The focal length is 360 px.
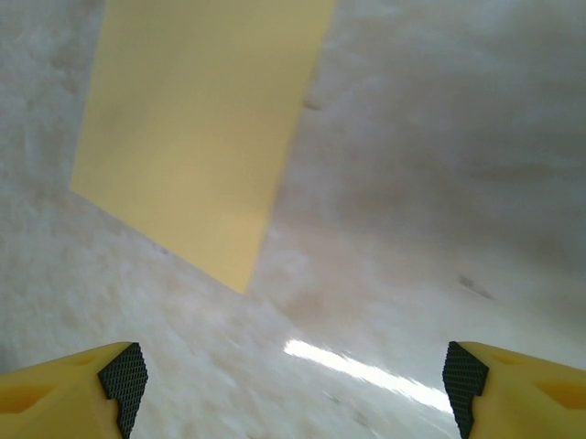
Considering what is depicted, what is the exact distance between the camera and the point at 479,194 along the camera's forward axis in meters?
0.141

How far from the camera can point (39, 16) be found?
1.005ft

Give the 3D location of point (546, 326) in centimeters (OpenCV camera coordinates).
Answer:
(9.3, 3.8, 13.1)

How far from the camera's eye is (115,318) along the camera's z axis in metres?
0.261

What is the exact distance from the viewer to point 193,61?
0.217m

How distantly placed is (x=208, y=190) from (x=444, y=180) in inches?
5.12

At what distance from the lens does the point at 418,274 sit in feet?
0.503

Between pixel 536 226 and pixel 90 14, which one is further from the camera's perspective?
pixel 90 14

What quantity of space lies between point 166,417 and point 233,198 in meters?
0.155

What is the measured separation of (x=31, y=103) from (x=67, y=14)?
0.086m

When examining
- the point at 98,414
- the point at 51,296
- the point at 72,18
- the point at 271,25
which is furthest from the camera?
the point at 51,296

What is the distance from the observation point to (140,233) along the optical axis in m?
0.245

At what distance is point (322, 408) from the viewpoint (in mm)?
177

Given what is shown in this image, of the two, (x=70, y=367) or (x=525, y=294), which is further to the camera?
(x=525, y=294)

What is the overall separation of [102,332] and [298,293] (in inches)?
6.97

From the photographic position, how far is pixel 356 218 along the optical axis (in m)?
0.167

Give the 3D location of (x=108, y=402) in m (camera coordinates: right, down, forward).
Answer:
(-0.041, 0.040, 0.079)
